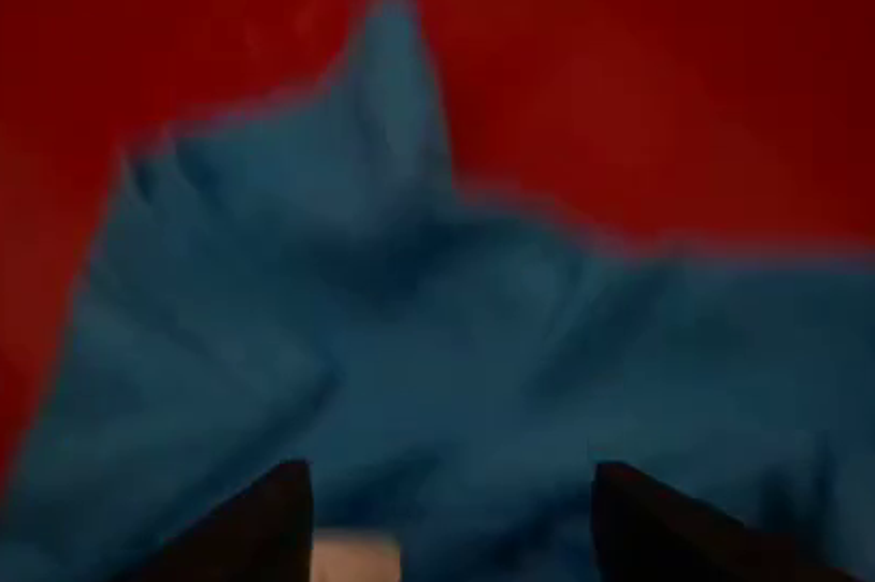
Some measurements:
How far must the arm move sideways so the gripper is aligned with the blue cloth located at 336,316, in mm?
Probably 21 millimeters to the left.

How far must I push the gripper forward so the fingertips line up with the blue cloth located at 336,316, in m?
0.065 meters ahead.

